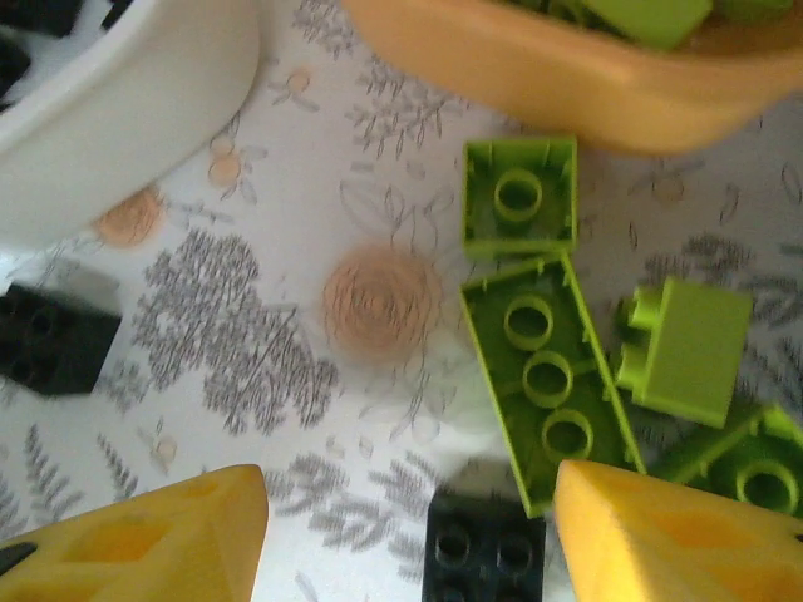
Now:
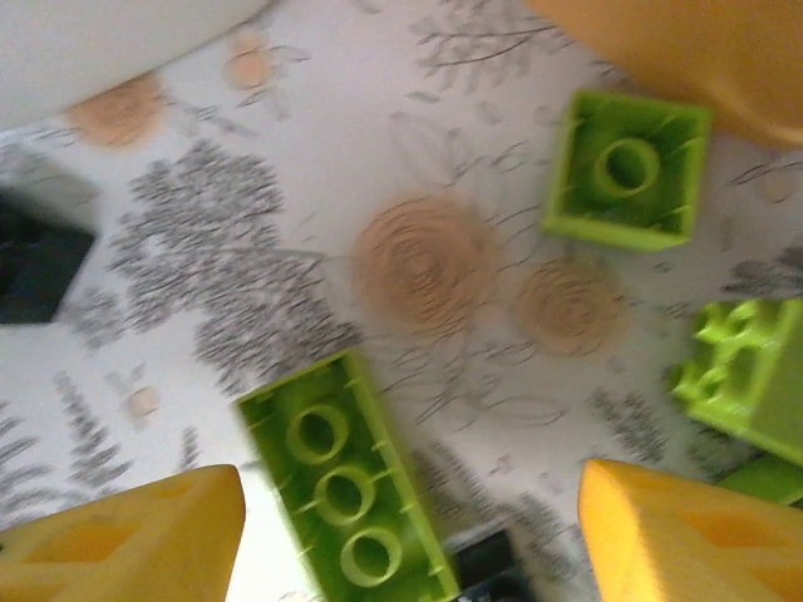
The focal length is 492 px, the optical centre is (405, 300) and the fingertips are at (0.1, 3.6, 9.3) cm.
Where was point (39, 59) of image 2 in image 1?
[63, 191]
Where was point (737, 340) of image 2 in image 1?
[635, 323]
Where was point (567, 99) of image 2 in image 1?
[462, 149]
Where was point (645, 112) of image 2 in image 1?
[523, 149]
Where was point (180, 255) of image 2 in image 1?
[185, 324]
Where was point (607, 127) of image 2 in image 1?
[496, 165]
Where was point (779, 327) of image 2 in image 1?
[662, 305]
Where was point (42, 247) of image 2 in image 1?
[79, 331]
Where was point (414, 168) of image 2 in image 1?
[362, 224]
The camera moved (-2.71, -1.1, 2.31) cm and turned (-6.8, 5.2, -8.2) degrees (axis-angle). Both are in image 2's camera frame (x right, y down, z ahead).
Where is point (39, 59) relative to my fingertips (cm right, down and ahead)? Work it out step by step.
In image 1: (63, 191)
Lens distortion: small
Corrected for the turn = (63, 191) rotated by (6.8, -5.2, 8.2) degrees = (2, 60)
Shift in x = 2 − 39 = -37 px
Pixels from centre = 2 − 405 = -403 px
Depth = (focal length × move right − pixels from centre × move ahead) ÷ shift = (492 × (-2.71) − (-403) × 2.31) ÷ (-37) = (-1333.32 − (-930.93)) ÷ (-37) = -402.39 ÷ (-37) = 10.9 cm
Right of the camera = (x − centre x) × depth ÷ focal length = (39 − 405) × 10.9 ÷ 492 = -8.1 cm
Down from the camera = (y − centre y) × depth ÷ focal length = (59 − 300) × 10.9 ÷ 492 = -5.3 cm
Offset = (right, down, depth) − fingertips = (-8.1, -5.3, 10.9) − (0.1, 3.6, 9.3) = (-8.2, -8.9, 1.6) cm
Between the fingers? no
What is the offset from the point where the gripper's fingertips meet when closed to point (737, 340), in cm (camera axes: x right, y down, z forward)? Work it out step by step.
In image 1: (635, 323)
Lens distortion: small
Corrected for the turn = (635, 323) rotated by (6.8, -5.2, 8.2) degrees = (581, 293)
Shift in x = 581 − 737 = -156 px
Pixels from centre = 581 − 405 = 176 px
Depth = (focal length × move right − pixels from centre × move ahead) ÷ shift = (492 × (-2.71) − 176 × 2.31) ÷ (-156) = (-1333.32 − 406.56) ÷ (-156) = -1739.88 ÷ (-156) = 11.2 cm
Right of the camera = (x − centre x) × depth ÷ focal length = (737 − 405) × 11.2 ÷ 492 = 7.6 cm
Down from the camera = (y − centre y) × depth ÷ focal length = (340 − 300) × 11.2 ÷ 492 = 0.9 cm
Offset = (right, down, depth) − fingertips = (7.6, 0.9, 11.2) − (0.1, 3.6, 9.3) = (7.5, -2.7, 1.9) cm
Between the fingers? no
